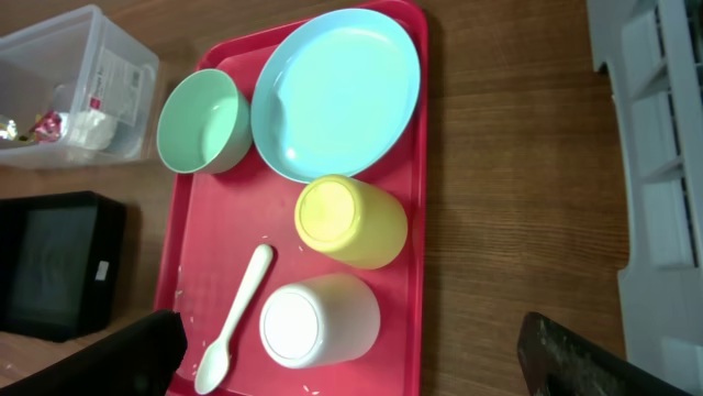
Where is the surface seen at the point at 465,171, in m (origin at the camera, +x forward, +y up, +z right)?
(0.308, 0.022, 0.101)

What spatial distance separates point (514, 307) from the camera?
0.27 metres

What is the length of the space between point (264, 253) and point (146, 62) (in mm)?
337

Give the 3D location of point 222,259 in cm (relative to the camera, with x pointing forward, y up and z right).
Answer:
(39.0, -6.8, -13.7)

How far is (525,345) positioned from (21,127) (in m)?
0.78

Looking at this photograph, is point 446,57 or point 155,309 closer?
point 446,57

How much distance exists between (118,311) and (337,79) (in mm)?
389

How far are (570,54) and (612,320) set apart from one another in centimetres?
21.0

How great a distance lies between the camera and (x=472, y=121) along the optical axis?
31.4cm

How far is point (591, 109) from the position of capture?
0.28 metres

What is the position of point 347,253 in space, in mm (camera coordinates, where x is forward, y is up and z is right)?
(259, -41, 0)

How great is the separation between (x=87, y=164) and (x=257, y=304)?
37.0 centimetres

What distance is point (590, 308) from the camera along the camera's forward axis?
0.25m

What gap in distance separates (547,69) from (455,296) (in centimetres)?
20.5

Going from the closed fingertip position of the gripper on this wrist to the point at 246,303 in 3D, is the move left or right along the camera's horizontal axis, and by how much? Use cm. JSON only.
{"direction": "left", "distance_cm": 10.1}

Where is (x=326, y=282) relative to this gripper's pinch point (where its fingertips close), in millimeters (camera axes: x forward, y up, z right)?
(185, -32, -16)

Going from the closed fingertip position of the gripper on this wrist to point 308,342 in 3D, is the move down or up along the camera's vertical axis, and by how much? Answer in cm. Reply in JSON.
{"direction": "down", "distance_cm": 6.3}

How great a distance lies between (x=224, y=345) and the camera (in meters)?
0.35

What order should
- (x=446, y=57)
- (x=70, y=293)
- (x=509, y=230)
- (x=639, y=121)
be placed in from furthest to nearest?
(x=70, y=293)
(x=446, y=57)
(x=509, y=230)
(x=639, y=121)

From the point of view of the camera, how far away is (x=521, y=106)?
301 millimetres

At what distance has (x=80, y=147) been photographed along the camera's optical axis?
420 millimetres

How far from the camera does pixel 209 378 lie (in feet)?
1.15

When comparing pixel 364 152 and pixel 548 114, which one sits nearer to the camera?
pixel 548 114

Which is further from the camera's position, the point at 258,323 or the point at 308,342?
the point at 258,323

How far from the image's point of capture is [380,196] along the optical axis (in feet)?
0.93

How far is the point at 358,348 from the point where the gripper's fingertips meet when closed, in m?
0.21

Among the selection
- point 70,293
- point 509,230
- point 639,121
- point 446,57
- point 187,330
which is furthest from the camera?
point 70,293
